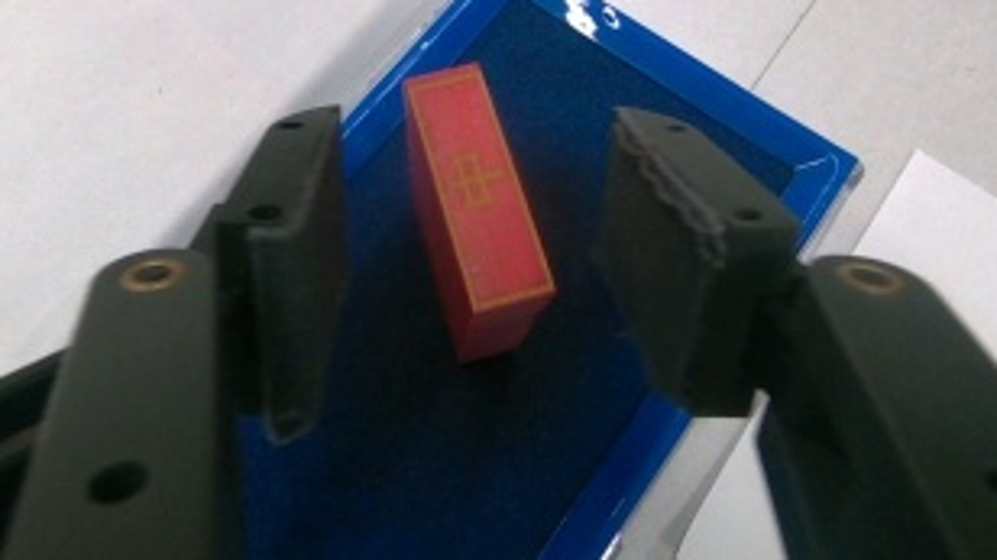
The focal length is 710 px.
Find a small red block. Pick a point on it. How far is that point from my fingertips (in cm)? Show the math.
Where the fingertips would meet: at (458, 199), depth ≈ 10.8 cm
Small red block: at (496, 286), depth ≈ 9.3 cm
Ahead = object depth − fingertip depth = 9.3 − 10.8 = -1.5 cm
Right of the fingertips ≈ 0.4 cm
Down from the fingertips ≈ 1.2 cm
Straight-line distance = √(ahead² + right² + down²) = √((-1.5)² + 0.4² + 1.2²) = 2.0 cm
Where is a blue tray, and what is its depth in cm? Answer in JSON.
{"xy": [445, 509], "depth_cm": 11.4}
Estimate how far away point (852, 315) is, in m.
0.063
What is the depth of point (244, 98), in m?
0.156
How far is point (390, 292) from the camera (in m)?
0.126
